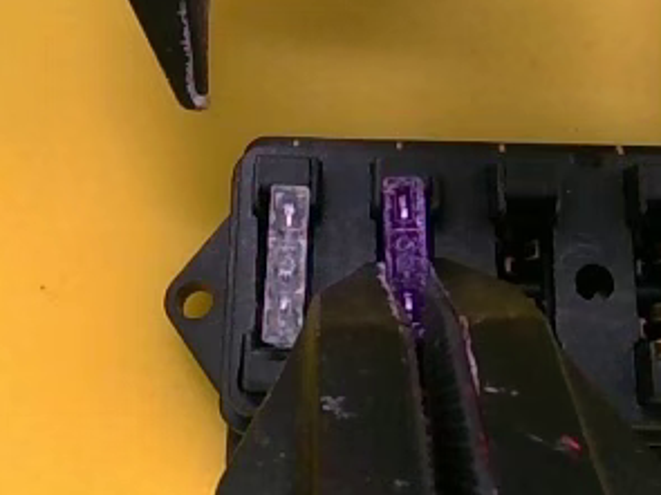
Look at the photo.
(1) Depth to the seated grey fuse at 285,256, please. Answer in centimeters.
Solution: 10.5
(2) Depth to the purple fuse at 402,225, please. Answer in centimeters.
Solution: 10.6
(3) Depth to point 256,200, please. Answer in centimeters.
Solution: 10.9
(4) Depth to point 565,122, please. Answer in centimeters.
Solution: 14.1
